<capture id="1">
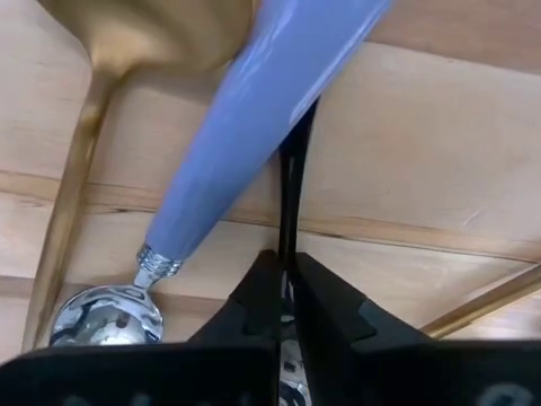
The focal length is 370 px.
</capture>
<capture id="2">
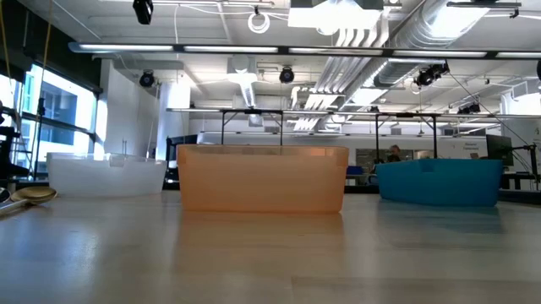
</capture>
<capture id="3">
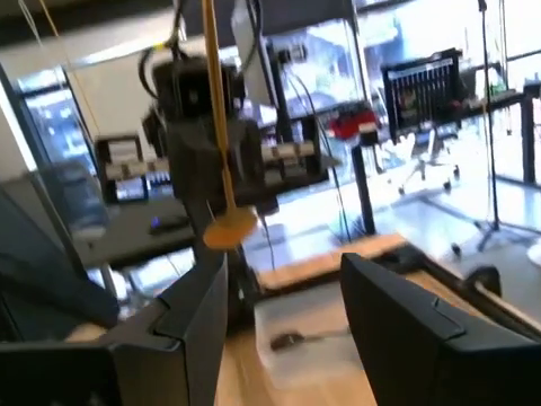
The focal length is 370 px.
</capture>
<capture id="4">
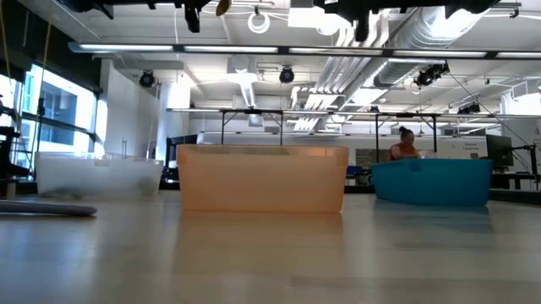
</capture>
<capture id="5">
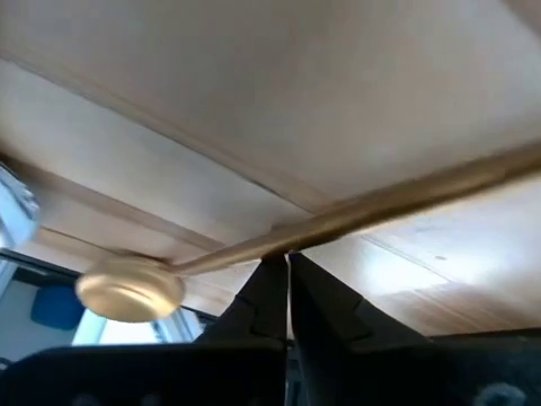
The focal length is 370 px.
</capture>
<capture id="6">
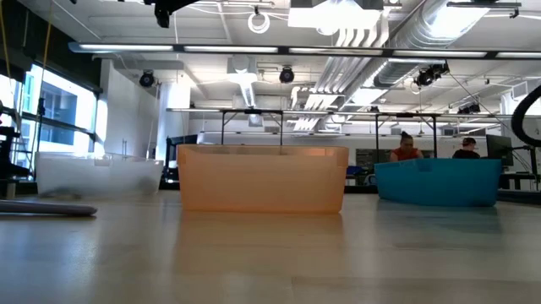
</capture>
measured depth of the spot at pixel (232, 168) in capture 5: 0.078 metres.
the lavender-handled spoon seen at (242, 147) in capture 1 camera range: 0.078 metres.
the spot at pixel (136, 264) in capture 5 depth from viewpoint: 0.135 metres.
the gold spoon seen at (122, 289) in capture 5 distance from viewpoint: 0.133 metres.
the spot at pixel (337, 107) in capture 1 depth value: 0.072 metres.
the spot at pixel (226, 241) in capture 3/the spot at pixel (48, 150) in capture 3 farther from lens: The spot at pixel (48, 150) in capture 3.
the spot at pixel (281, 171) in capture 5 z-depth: 0.076 metres.
